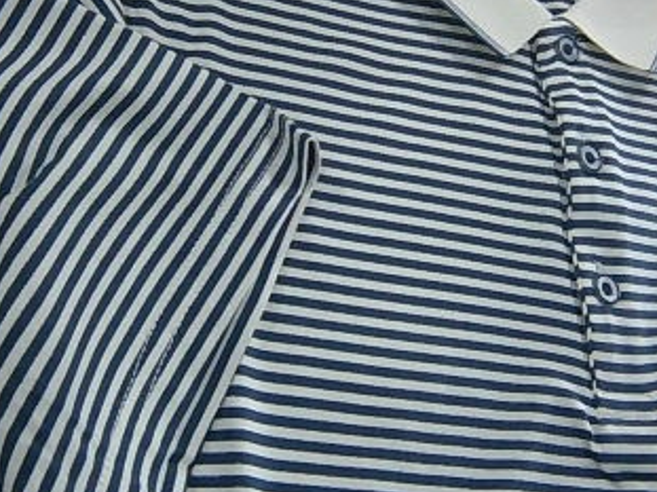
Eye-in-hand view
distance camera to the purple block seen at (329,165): no purple block in view
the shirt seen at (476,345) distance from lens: 33.0 centimeters
